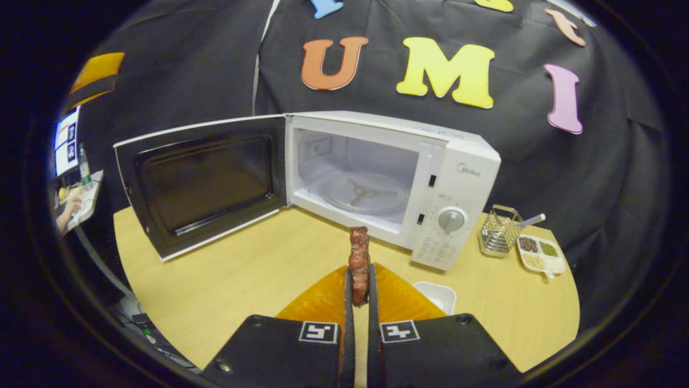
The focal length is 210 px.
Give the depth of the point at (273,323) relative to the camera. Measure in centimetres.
6.3 centimetres.
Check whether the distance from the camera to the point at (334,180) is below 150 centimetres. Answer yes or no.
Yes.
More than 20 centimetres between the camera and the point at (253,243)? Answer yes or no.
Yes.
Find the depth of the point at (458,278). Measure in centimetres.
32.3 centimetres.
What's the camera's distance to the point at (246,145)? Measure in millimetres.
390 millimetres.
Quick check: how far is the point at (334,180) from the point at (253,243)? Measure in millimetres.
308 millimetres.
